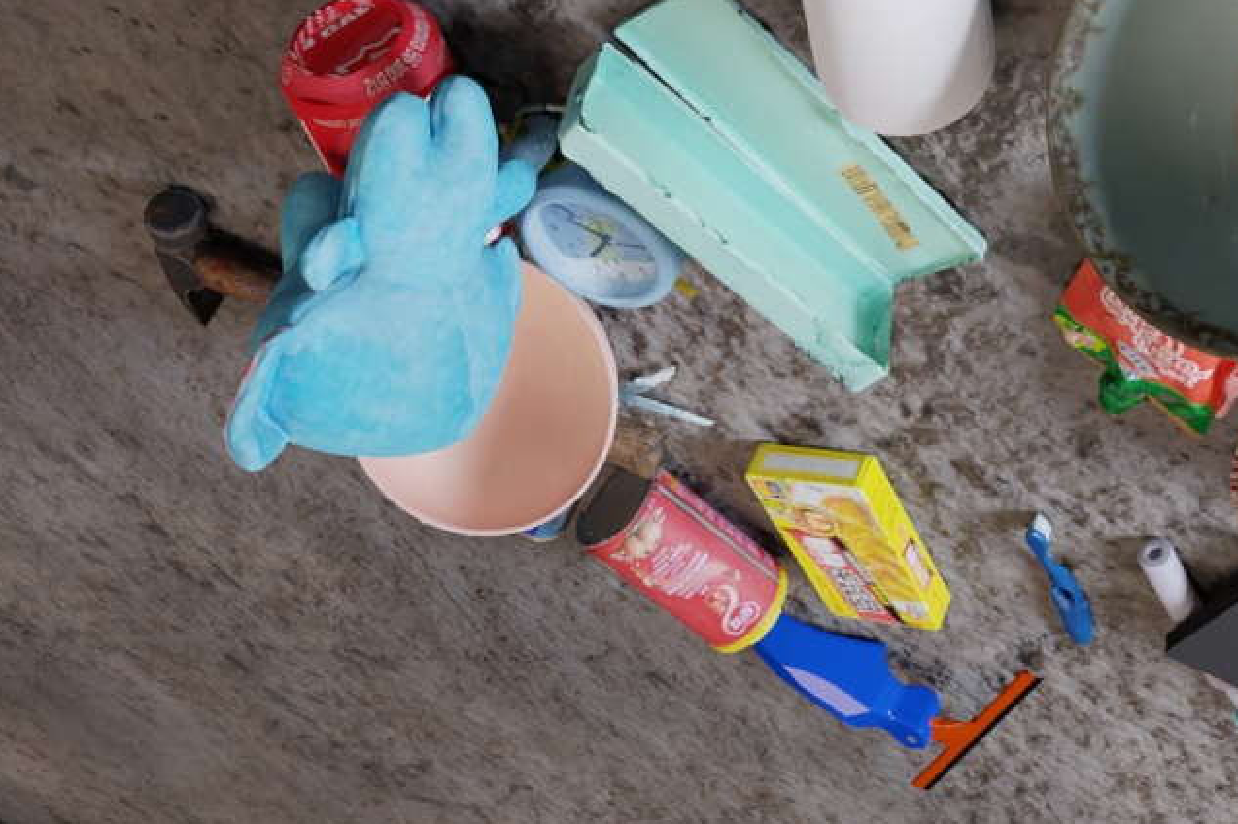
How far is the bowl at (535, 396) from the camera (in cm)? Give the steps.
Edge pixels: (592, 310), (416, 520)
Real span across the line of sight ≈ 14.8 cm
Apparent span = √((592 − 416)² + (520 − 310)²) = 274 px
Focal length ≈ 1780 px
Distance = focal length × real span ÷ apparent span = 1780 × 14.8 ÷ 274 = 96.1 cm
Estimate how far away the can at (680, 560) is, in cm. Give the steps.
Edge pixels: (593, 487), (774, 626)
Real span across the line of sight ≈ 14.0 cm
Apparent span = √((774 − 593)² + (626 − 487)²) = 228 px
Distance = focal length × real span ÷ apparent span = 1780 × 14.0 ÷ 228 = 109.3 cm
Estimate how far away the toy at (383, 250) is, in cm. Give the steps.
Edge pixels: (450, 75), (353, 457)
Real span across the line of sight ≈ 17.1 cm
Apparent span = √((450 − 353)² + (457 − 75)²) = 394 px
Distance = focal length × real span ÷ apparent span = 1780 × 17.1 ÷ 394 = 77.3 cm
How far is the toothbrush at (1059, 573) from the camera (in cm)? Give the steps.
Edge pixels: (1033, 517), (1091, 644)
Real span across the line of sight ≈ 7.9 cm
Apparent span = √((1091 − 1033)² + (644 − 517)²) = 140 px
Distance = focal length × real span ÷ apparent span = 1780 × 7.9 ÷ 140 = 100.4 cm
